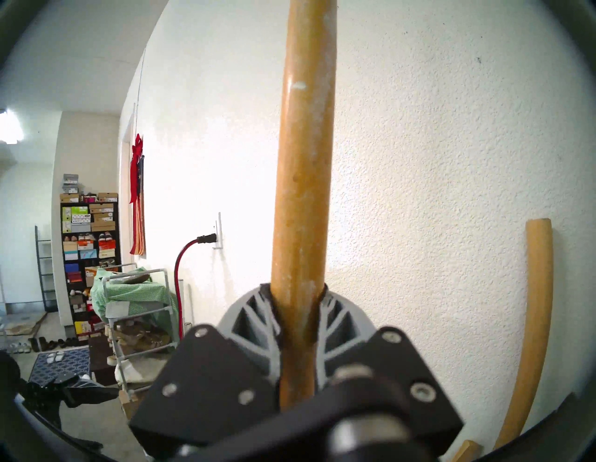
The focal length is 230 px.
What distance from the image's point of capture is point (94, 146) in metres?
2.645

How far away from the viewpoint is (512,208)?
0.223 meters

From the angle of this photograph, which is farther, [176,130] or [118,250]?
[118,250]

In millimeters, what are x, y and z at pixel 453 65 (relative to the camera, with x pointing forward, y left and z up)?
(253, -213, 216)

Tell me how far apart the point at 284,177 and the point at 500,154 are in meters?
0.292

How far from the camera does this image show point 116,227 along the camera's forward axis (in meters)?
2.748

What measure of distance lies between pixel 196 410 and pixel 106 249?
11.485ft

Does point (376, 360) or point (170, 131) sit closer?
point (376, 360)

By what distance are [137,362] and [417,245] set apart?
1248mm

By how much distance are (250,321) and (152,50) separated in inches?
89.03

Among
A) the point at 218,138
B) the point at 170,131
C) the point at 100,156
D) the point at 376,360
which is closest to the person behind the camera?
the point at 376,360

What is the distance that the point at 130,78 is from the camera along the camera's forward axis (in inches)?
81.97

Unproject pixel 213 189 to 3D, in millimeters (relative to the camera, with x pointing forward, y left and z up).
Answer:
(728, 265, 121)

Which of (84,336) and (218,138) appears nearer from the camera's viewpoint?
(218,138)

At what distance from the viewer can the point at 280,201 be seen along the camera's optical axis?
0.298ft

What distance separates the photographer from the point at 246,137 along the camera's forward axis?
1.919ft

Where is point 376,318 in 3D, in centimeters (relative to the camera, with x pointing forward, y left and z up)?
(35.2, -13.1, -14.7)

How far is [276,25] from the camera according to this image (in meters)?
0.491

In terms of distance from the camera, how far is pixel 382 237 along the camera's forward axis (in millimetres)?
342

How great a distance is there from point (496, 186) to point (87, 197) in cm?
366.4

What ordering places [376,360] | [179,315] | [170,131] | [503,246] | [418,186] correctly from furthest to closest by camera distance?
1. [170,131]
2. [179,315]
3. [418,186]
4. [503,246]
5. [376,360]

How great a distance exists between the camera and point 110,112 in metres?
2.682

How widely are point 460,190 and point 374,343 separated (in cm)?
27.9
